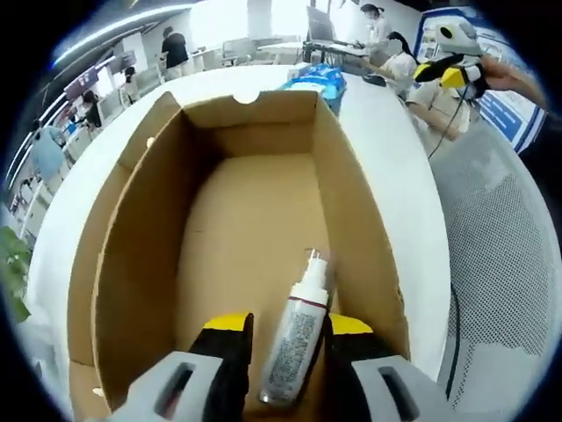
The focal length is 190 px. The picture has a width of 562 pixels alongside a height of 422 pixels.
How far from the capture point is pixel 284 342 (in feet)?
0.291

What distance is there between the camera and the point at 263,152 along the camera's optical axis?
0.716 feet

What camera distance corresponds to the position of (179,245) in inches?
6.33

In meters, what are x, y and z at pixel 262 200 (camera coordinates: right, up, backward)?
(-0.028, 0.030, -0.190)

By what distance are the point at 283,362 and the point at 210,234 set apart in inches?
5.28

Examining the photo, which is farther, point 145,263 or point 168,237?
point 168,237

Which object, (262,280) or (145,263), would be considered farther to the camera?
(262,280)

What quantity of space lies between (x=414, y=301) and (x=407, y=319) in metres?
0.020

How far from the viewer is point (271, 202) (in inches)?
7.41

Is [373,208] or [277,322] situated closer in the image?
[373,208]

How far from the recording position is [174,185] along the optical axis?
0.505ft

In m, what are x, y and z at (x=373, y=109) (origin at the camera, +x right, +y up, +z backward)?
(0.193, 0.272, -0.326)

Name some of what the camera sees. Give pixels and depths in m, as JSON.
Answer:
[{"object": "open shoe box", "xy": [132, 264], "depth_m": 0.092}]

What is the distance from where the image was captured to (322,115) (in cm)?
15.0

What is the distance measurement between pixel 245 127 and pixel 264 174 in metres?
0.060

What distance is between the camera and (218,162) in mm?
219

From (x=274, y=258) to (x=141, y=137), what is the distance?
0.782ft

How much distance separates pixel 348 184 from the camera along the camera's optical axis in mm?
113
